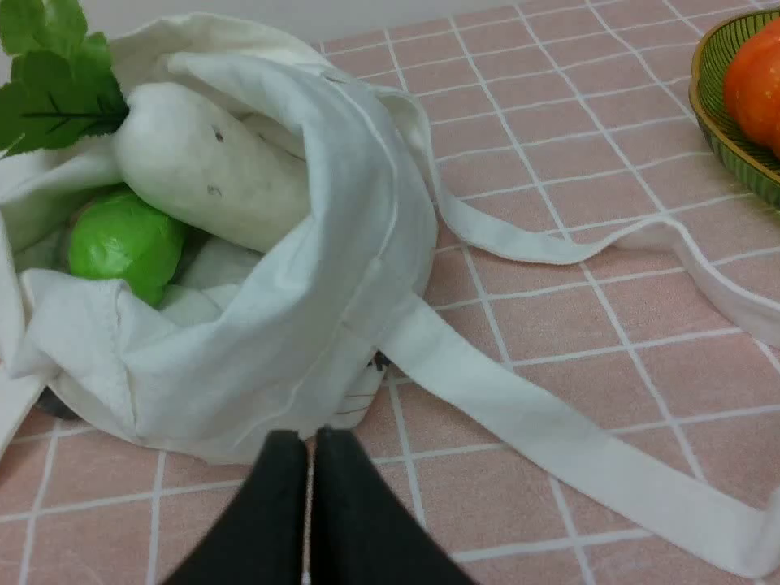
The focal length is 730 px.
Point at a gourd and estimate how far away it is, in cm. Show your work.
Location: (125, 242)
Edge pixels: (74, 222), (179, 262)
Span in pixels = √((179 − 74)² + (262 − 222)²) = 112 px
Physical span ≈ 4.8 cm
Depth = focal length × physical span / span in pixels = 730 × 4.8 / 112 = 31.3 cm
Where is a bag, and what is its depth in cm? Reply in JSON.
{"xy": [275, 342], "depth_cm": 22.9}
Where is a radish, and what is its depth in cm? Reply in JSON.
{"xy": [210, 166], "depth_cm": 30.5}
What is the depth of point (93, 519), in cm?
27.8
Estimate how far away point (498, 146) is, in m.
0.417
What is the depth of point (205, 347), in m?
0.221
